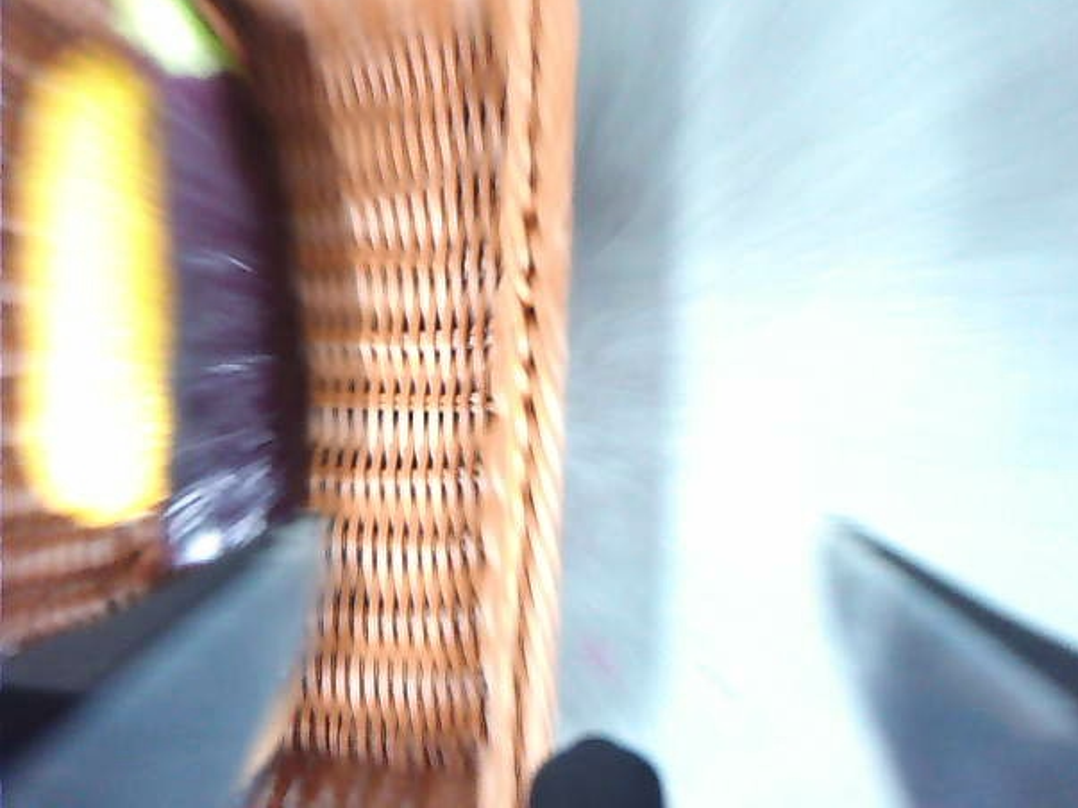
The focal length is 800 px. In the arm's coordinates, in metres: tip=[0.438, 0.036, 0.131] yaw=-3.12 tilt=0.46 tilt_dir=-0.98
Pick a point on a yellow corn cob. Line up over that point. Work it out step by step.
Yellow corn cob: at (93, 392)
Spot straight below the gripper: (683, 467)
Offset right in the picture: about -0.157 m
Offset up in the picture: about 0.021 m
Picture right, in the arm's axes = (cos(yaw), sin(yaw)) = (cos(-3.12), sin(-3.12)) = (-1.000, -0.022)
Picture up, in the arm's axes = (-sin(yaw), cos(yaw)) = (0.022, -1.000)
Move = offset right * picture right + offset up * picture up = -0.157 * (-1.000, -0.022) + 0.021 * (0.022, -1.000) = (0.157, -0.018) m
Target = tip + move = (0.438, 0.036) + (0.157, -0.018) = (0.595, 0.018) m
Distance to move = sqrt(0.157^2 + (-0.018)^2) = 0.158 m
Lined up already (within 0.02 m)? 0.158 >= 0.02, so no
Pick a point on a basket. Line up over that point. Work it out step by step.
Basket: at (415, 70)
Spot straight below the gripper: (683, 467)
Offset right in the picture: about -0.075 m
Offset up in the picture: about 0.116 m
Picture right, in the arm's axes = (cos(yaw), sin(yaw)) = (cos(-3.12), sin(-3.12)) = (-1.000, -0.022)
Picture up, in the arm's axes = (-sin(yaw), cos(yaw)) = (0.022, -1.000)
Move = offset right * picture right + offset up * picture up = -0.075 * (-1.000, -0.022) + 0.116 * (0.022, -1.000) = (0.078, -0.114) m
Target = tip + move = (0.438, 0.036) + (0.078, -0.114) = (0.516, -0.078) m
Distance to move = sqrt(0.078^2 + (-0.114)^2) = 0.138 m
Lined up already (within 0.02 m)? 0.138 >= 0.02, so no
